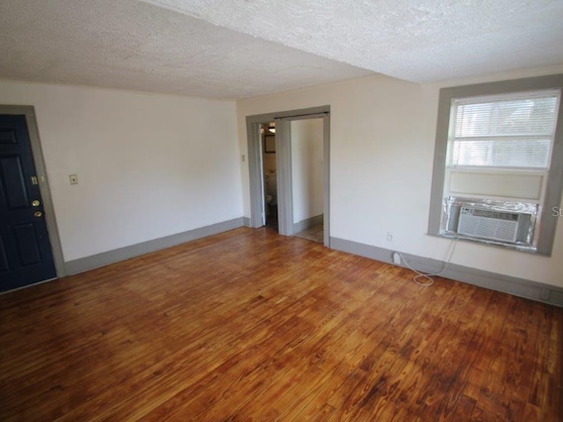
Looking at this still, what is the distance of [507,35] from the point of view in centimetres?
180

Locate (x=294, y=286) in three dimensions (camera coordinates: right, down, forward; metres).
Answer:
(0.16, 0.89, 3.45)

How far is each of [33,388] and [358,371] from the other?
2.34m

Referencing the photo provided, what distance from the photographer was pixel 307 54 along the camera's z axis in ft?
8.91

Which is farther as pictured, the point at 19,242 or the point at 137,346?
the point at 19,242

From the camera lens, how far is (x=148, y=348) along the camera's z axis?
2.53m

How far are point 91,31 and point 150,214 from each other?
10.1 feet

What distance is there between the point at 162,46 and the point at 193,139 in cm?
280

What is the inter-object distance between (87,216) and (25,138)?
1.15m

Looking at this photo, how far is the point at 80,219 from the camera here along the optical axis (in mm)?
4097

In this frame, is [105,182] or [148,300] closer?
[148,300]

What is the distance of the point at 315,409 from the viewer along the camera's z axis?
72.8 inches

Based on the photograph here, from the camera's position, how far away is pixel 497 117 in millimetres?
2921

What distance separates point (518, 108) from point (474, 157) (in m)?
0.58

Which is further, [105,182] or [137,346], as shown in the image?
[105,182]

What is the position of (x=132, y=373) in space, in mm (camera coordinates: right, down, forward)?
(-1115, 1224, 2254)

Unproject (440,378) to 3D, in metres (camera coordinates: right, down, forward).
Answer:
(1.13, 1.19, 2.03)

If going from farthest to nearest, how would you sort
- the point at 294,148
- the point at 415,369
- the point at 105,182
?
1. the point at 294,148
2. the point at 105,182
3. the point at 415,369

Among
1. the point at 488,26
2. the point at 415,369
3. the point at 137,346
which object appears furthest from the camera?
the point at 137,346

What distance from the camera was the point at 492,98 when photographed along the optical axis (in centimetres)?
291

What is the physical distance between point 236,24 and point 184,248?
13.1 feet

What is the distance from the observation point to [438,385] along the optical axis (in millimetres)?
1975

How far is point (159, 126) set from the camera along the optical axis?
4706mm
